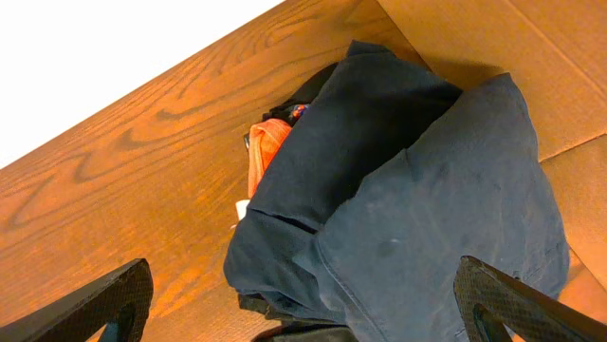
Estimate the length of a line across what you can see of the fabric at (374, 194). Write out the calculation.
Physical size ≈ 29.7 cm
Edges: (266, 170), (563, 236)
Size in the image = √((563 - 266)² + (236 - 170)²) = 304 px
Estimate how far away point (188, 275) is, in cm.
42.6
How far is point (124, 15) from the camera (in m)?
0.402
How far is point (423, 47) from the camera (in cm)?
41.9
